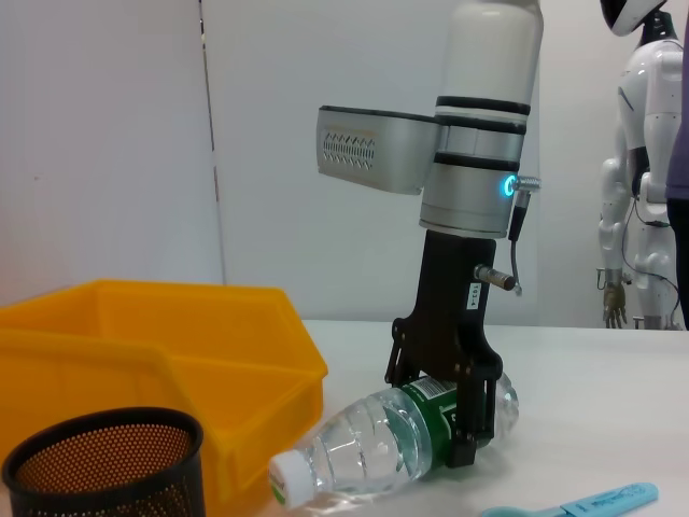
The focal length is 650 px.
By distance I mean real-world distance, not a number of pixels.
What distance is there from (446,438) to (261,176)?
1.651 feet

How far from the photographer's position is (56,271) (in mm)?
552

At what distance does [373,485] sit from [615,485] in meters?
0.17

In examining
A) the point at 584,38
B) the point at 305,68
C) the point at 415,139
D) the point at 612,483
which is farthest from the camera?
the point at 584,38

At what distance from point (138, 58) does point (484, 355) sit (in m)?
0.47

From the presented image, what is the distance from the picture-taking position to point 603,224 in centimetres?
212.0

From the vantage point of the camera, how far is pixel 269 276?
863 millimetres

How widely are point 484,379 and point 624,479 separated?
0.400 feet

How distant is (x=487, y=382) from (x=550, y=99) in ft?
6.50

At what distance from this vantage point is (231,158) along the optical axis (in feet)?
2.74

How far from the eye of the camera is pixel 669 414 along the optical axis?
1.727ft

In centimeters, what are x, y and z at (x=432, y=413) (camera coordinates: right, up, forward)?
(6.0, -9.5, 41.3)

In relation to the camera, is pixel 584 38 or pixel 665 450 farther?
pixel 584 38

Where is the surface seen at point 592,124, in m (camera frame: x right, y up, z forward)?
(0.837, 0.449, 2.164)

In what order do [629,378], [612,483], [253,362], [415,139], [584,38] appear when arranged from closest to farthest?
[415,139]
[612,483]
[253,362]
[629,378]
[584,38]

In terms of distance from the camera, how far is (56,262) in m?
0.55

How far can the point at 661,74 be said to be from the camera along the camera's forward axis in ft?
4.81

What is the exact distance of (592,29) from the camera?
2.10m

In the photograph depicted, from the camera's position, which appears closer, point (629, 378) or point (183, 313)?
point (183, 313)

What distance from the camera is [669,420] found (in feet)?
1.69

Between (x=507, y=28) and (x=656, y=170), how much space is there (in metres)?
1.38

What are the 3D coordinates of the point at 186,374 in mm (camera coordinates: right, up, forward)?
(-122, -92, 533)

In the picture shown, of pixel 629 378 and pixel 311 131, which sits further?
pixel 311 131
